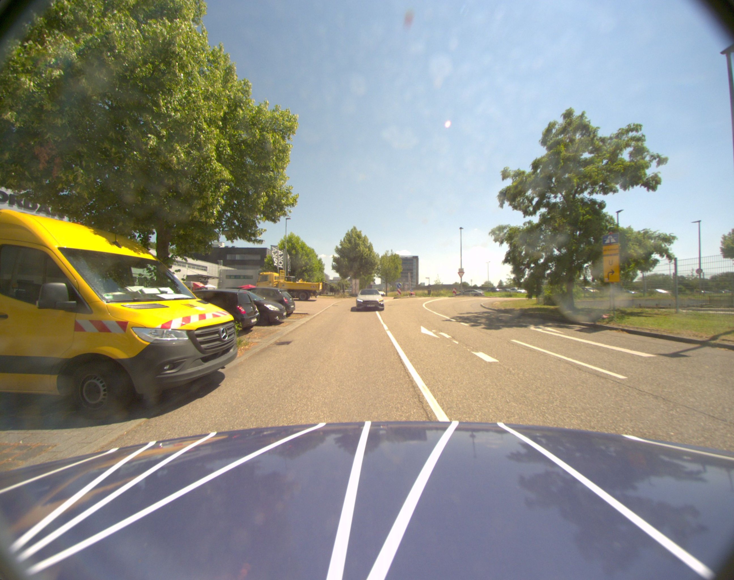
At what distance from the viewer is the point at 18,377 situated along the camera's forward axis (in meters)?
2.95

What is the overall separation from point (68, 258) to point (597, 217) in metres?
15.9

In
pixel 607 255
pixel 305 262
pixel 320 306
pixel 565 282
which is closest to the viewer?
pixel 607 255

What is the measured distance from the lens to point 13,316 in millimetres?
2988

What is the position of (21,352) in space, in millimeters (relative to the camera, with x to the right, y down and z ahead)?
(-4003, 684, 2977)

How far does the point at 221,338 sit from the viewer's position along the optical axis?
4.14 metres

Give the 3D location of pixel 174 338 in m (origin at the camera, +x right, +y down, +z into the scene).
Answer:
(-2.52, 0.60, 3.35)

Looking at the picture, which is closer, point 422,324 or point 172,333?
point 172,333

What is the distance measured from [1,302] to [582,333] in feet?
43.3

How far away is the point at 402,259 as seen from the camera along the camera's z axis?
53395 mm

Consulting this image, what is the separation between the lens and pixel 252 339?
339 inches

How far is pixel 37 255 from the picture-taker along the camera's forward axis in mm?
3099

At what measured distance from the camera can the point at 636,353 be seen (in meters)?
6.34

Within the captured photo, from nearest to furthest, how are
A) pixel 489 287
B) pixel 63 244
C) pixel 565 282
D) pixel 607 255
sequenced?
pixel 63 244 < pixel 607 255 < pixel 565 282 < pixel 489 287

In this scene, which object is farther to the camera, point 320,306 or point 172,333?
point 320,306

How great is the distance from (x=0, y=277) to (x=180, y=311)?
71.9 inches

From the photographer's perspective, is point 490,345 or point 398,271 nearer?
point 490,345

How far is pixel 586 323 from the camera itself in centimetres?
944

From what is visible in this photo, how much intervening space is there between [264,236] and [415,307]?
14450 mm

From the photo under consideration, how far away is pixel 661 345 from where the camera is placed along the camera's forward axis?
6540mm

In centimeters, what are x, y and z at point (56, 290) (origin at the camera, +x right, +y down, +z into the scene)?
(-366, -3, 303)

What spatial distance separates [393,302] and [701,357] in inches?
786

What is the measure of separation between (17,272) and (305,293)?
22815 millimetres
